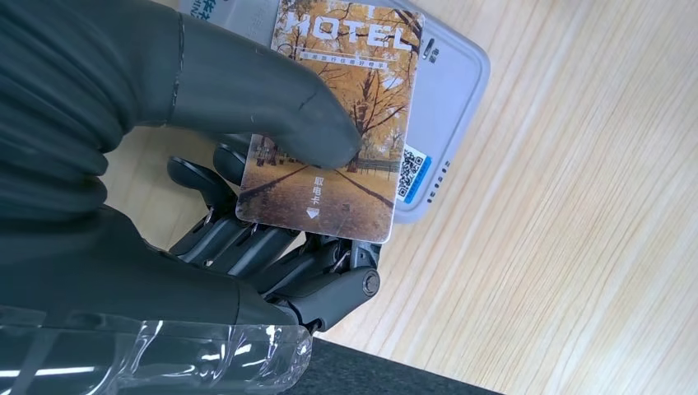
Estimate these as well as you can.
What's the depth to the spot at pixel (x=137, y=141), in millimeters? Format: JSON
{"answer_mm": 160}
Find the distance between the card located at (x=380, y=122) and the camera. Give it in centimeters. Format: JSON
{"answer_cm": 12.1}
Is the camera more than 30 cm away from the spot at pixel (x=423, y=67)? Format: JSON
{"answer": false}
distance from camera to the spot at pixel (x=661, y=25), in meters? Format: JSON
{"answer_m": 0.197}
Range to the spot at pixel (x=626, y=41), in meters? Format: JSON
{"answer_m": 0.196}
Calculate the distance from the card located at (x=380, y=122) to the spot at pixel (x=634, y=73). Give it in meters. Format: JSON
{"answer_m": 0.179}
